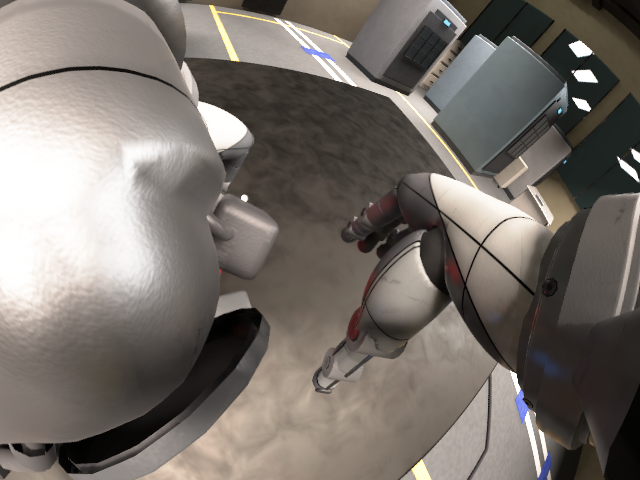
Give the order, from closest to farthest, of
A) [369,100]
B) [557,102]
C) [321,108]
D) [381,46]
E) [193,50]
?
[321,108]
[369,100]
[193,50]
[557,102]
[381,46]

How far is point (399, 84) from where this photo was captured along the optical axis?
4.374 metres

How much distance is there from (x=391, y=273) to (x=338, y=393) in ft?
1.179

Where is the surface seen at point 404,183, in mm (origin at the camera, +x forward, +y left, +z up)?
(122, -42, 28)

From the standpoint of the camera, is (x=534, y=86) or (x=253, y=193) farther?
(x=534, y=86)

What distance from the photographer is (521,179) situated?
4.461 m

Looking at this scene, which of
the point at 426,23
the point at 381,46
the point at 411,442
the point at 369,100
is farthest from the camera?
the point at 381,46

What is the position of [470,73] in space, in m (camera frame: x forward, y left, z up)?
(4.291, -3.456, 3.823)

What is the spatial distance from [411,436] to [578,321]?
1.659 feet

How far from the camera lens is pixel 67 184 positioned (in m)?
0.013

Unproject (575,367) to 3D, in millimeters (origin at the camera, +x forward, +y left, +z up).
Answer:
(24, -43, -22)

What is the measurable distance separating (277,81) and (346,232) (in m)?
0.824

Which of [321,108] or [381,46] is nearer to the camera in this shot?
[321,108]

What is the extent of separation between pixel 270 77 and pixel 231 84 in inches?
7.34

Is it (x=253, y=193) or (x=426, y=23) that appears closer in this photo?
(x=253, y=193)

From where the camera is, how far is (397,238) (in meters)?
0.205

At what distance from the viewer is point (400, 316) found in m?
0.088

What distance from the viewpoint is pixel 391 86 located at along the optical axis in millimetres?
4393

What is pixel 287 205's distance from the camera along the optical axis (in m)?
0.511

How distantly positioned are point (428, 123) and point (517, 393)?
4.637 metres

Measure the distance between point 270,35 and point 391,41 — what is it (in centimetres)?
217.2

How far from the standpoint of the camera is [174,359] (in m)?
0.023

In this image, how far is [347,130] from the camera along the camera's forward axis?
2.598ft
